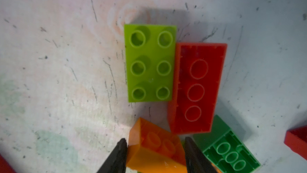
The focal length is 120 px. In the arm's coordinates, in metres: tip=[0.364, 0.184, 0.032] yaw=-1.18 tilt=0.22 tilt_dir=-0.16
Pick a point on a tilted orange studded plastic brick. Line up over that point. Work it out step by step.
Tilted orange studded plastic brick: pixel (152, 152)
Where the gripper would land: (153, 142)
Offset right in the image ≈ -0.003 m
Offset up in the image ≈ 0.004 m
Image right, in the arm's axes = (cos(yaw), sin(yaw)) = (cos(-1.18), sin(-1.18)) = (0.381, -0.925)
Image up, in the arm's axes = (-sin(yaw), cos(yaw)) = (0.925, 0.381)
Move = offset right × image right + offset up × image up = -0.003 × (0.381, -0.925) + 0.004 × (0.925, 0.381) = (0.003, 0.004) m
New position = tip + move = (0.364, 0.184) + (0.003, 0.004) = (0.367, 0.188) m
Length of the move = √(0.003² + 0.004²) = 0.005 m
Lined up to begin with (within 0.02 m)? 0.005 < 0.02, so yes
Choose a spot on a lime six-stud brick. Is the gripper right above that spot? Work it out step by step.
Lime six-stud brick: pixel (150, 63)
Where the gripper would land: (153, 142)
Offset right in the image ≈ -0.003 m
Offset up in the image ≈ 0.062 m
Image right, in the arm's axes = (cos(yaw), sin(yaw)) = (cos(-1.18), sin(-1.18)) = (0.381, -0.925)
Image up, in the arm's axes = (-sin(yaw), cos(yaw)) = (0.925, 0.381)
Move = offset right × image right + offset up × image up = -0.003 × (0.381, -0.925) + 0.062 × (0.925, 0.381) = (0.056, 0.026) m
New position = tip + move = (0.364, 0.184) + (0.056, 0.026) = (0.420, 0.210) m
Length of the move = √(0.056² + 0.026²) = 0.062 m
Lined up (within 0.02 m)? 0.062 ≥ 0.02, so no
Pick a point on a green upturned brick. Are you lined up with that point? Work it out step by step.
Green upturned brick: pixel (226, 148)
Where the gripper would land: (153, 142)
Offset right in the image ≈ 0.065 m
Offset up in the image ≈ -0.011 m
Image right, in the arm's axes = (cos(yaw), sin(yaw)) = (cos(-1.18), sin(-1.18)) = (0.381, -0.925)
Image up, in the arm's axes = (-sin(yaw), cos(yaw)) = (0.925, 0.381)
Move = offset right × image right + offset up × image up = 0.065 × (0.381, -0.925) + (-0.011) × (0.925, 0.381) = (0.015, -0.064) m
New position = tip + move = (0.364, 0.184) + (0.015, -0.064) = (0.379, 0.120) m
Length of the move = √(0.015² + (-0.064)²) = 0.066 m
Lined up (within 0.02 m)? 0.066 ≥ 0.02, so no
